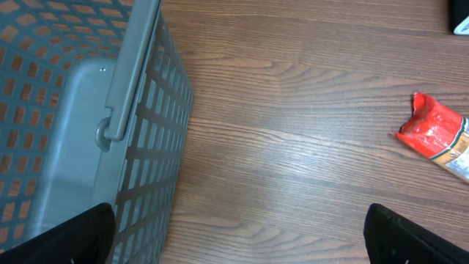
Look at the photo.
(1) On which side, left or right, of the fingers is the grey basket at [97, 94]?
Solution: Left, that's it.
(2) What depth would a depth sensor at the camera report for the grey basket (centimeters)?
Solution: That's 44.2 centimetres.
